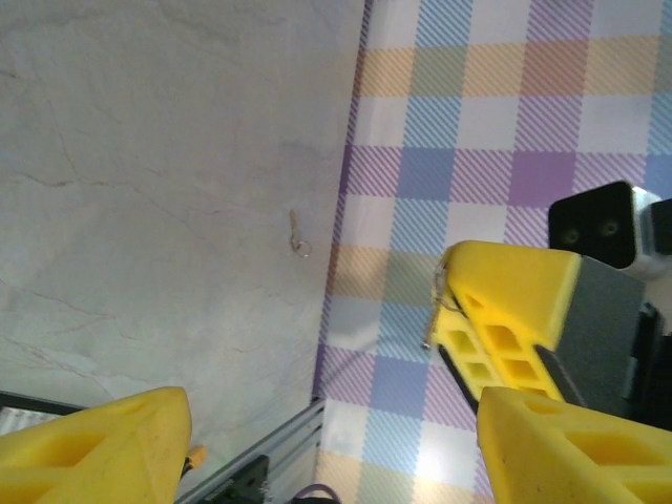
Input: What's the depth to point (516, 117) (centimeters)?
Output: 64.6 centimeters
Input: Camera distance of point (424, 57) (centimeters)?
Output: 70.0 centimeters
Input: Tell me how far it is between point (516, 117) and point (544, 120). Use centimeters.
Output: 4.1 centimeters
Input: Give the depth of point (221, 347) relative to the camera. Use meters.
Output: 0.382 meters
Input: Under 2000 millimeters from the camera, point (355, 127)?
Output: yes
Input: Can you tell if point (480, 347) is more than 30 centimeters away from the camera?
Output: no
